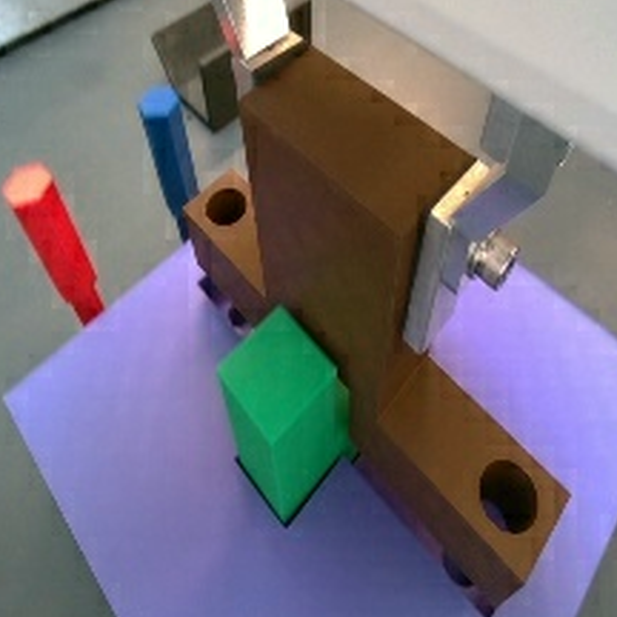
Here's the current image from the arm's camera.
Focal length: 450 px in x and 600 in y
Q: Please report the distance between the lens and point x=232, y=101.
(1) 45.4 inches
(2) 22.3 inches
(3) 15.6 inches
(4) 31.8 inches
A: 3
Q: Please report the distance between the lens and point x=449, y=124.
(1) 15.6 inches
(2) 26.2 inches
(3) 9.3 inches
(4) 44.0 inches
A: 1
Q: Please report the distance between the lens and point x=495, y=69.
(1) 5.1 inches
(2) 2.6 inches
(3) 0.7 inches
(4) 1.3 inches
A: 2
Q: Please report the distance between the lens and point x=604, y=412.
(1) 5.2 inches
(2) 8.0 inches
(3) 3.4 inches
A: 2
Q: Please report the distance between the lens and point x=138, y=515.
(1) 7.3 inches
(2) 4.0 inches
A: 1
